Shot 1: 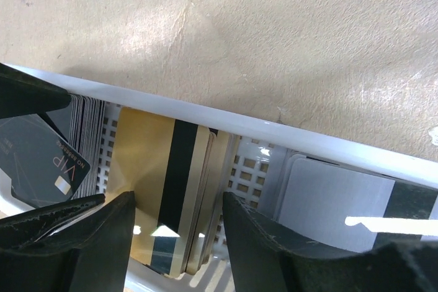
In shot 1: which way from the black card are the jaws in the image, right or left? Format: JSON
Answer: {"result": "right"}
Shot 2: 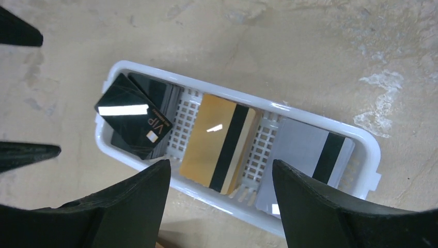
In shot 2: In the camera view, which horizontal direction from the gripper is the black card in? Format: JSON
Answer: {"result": "left"}
